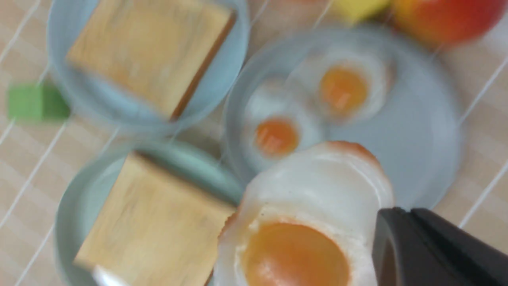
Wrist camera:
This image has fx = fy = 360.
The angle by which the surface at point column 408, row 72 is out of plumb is 40 deg.
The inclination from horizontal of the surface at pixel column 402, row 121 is 3 deg.
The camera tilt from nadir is 10 deg.
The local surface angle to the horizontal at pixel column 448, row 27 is 66 deg.
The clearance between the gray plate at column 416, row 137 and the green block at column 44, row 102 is 0.154 m.
